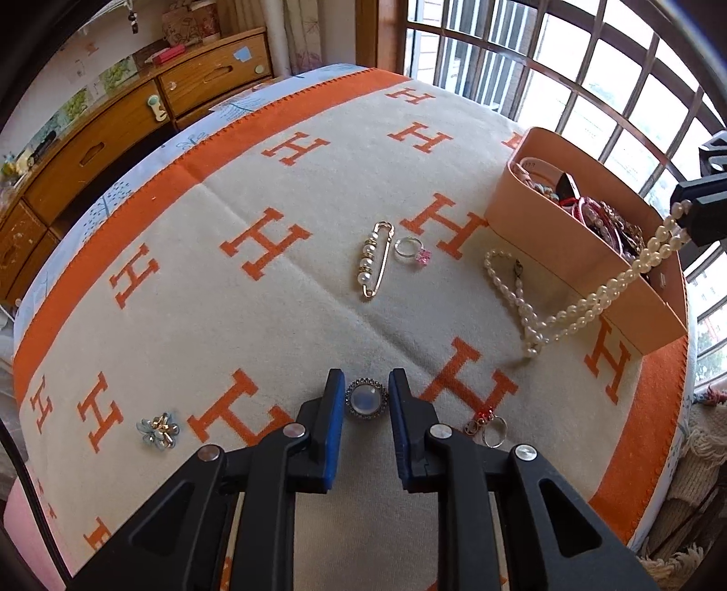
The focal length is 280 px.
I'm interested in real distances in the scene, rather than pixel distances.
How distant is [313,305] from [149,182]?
24.5 centimetres

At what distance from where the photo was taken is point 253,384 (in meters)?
0.132

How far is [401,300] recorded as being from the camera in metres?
0.151

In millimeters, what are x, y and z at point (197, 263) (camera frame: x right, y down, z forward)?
(-110, -30, 163)

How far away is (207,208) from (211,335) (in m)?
0.108

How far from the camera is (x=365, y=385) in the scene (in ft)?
0.429

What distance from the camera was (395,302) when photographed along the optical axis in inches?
5.92

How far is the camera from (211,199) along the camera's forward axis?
0.189m

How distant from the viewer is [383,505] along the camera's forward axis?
0.107m

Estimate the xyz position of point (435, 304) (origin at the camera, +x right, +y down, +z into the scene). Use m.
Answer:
(0.040, -0.002, 0.150)

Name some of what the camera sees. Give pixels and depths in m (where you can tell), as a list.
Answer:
- round moonstone brooch (366, 399): 0.128 m
- pink-stone ring (412, 251)
- pearl safety-pin brooch (375, 259): 0.162 m
- red charm (489, 425): 0.122 m
- pearl necklace (586, 303)
- barred window (591, 82)

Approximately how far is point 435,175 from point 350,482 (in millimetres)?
213

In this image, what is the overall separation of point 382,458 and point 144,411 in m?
0.140

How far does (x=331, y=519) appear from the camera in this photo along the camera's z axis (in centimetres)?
10.4

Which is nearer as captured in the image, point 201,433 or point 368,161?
point 201,433

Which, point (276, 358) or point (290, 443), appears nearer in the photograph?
point (290, 443)

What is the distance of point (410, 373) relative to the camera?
0.441ft

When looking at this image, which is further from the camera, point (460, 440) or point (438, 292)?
point (438, 292)
